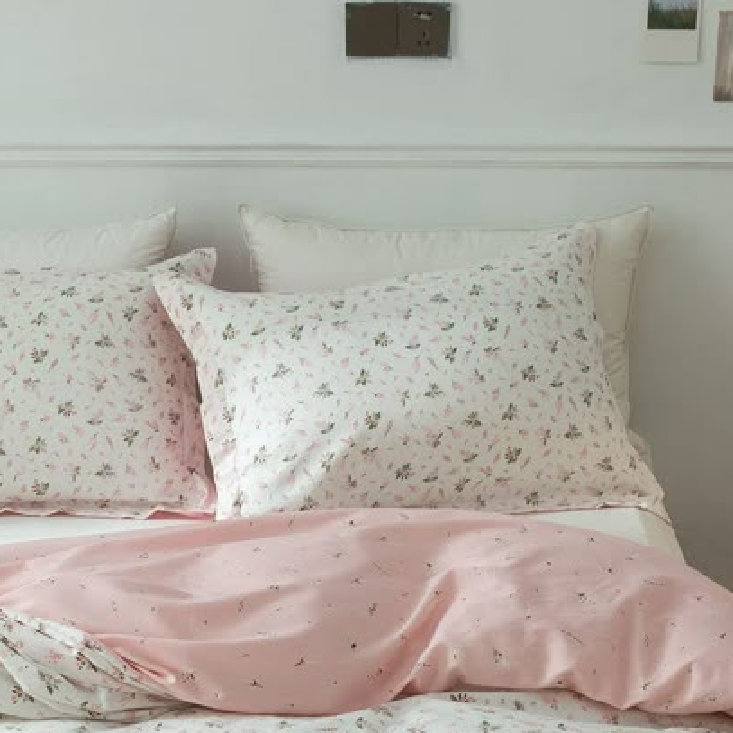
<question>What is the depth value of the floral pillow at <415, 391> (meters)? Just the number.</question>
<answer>3.370</answer>
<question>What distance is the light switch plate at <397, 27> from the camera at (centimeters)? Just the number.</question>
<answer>368.9</answer>
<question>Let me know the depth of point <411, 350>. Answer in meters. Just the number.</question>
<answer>3.397</answer>
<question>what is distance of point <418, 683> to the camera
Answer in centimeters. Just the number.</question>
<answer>284.8</answer>
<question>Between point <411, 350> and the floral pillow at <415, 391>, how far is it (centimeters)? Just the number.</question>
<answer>6.8</answer>
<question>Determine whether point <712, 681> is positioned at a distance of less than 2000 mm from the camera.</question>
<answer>No.</answer>
